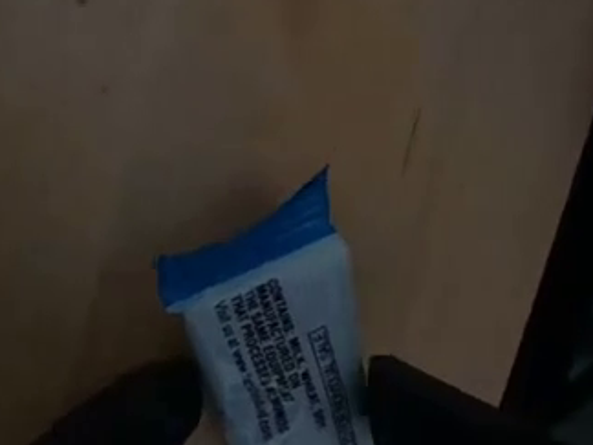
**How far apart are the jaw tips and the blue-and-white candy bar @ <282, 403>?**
15 mm.

